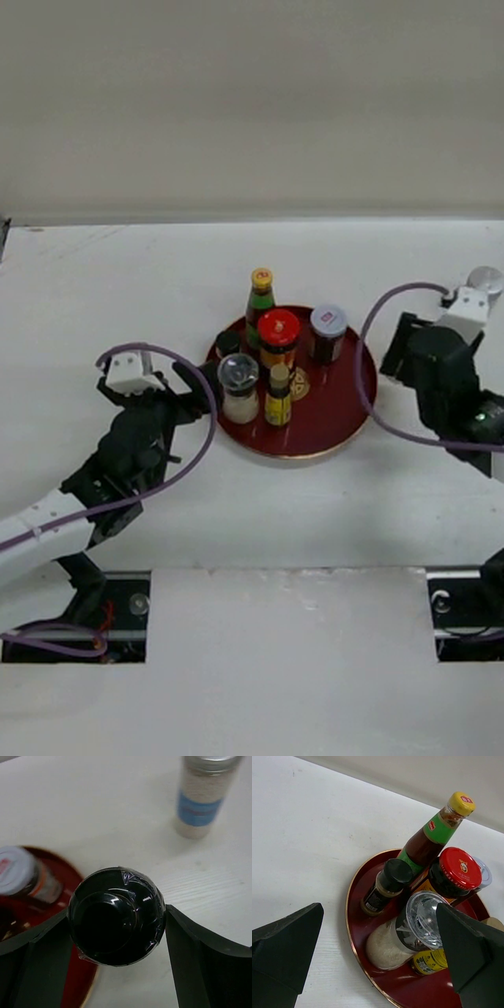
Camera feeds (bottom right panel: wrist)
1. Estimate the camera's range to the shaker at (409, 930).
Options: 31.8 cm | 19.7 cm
19.7 cm
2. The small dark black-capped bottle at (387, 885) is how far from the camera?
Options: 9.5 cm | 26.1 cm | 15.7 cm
26.1 cm
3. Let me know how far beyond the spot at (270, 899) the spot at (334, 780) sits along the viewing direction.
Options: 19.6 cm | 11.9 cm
19.6 cm
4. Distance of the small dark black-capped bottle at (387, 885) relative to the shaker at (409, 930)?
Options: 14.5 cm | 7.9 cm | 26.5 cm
7.9 cm
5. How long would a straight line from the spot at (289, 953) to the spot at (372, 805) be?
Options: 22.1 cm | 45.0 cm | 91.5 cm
45.0 cm
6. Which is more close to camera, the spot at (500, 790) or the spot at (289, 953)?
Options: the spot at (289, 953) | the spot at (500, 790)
the spot at (289, 953)
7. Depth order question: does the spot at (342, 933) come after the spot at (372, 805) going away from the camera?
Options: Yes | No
No
